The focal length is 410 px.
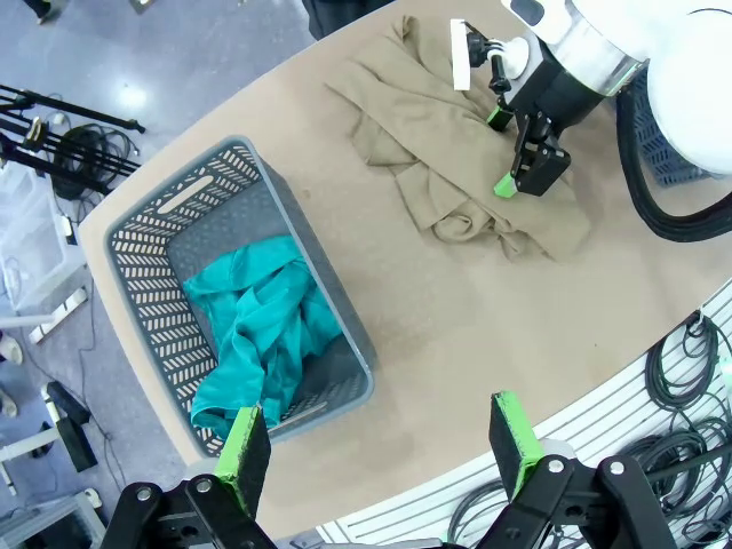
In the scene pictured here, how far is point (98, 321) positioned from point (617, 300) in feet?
6.111

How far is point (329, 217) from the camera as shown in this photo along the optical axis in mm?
515

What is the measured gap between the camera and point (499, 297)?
0.488 metres

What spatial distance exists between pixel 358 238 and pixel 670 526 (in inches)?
33.41

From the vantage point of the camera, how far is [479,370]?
19.36 inches

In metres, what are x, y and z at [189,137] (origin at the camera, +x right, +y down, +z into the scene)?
(-0.256, -0.202, 0.543)

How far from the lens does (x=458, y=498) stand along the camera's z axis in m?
0.634

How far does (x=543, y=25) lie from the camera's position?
246 millimetres

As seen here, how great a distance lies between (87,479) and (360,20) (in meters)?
2.271

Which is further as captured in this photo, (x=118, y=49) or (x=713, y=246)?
(x=118, y=49)

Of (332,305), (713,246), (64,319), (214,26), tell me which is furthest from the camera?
(64,319)

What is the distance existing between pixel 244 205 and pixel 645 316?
0.557 m

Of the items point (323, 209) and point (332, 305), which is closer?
point (332, 305)

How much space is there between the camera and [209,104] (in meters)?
1.468

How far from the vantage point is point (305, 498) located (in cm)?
52.4

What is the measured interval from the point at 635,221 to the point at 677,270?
0.097 meters

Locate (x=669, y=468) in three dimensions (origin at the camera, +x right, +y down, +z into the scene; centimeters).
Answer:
(54.4, 34.3, 53.4)

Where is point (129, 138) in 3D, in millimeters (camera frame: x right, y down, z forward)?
(-1013, -593, 1515)

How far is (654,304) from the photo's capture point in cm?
45.8

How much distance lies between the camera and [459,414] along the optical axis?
49.6cm

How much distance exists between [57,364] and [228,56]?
164.1cm

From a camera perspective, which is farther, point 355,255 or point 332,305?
point 355,255

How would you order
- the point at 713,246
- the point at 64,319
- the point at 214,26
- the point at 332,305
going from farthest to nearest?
the point at 64,319 > the point at 214,26 > the point at 713,246 > the point at 332,305
